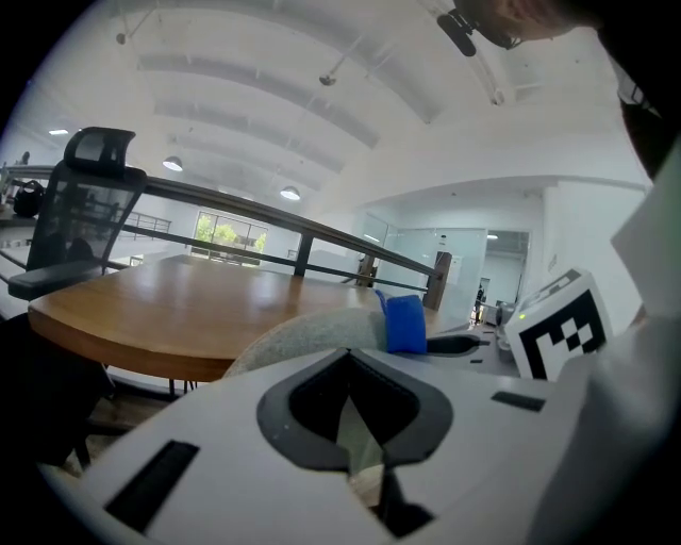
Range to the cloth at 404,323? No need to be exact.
17 cm
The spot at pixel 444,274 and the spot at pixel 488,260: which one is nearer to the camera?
The spot at pixel 444,274
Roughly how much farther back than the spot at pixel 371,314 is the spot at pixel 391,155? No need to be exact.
237 cm
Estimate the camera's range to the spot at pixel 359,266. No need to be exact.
286 cm
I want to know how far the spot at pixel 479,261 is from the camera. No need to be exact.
271 cm
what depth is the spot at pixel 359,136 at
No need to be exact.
278 cm
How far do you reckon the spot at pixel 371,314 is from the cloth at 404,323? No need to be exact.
4 cm
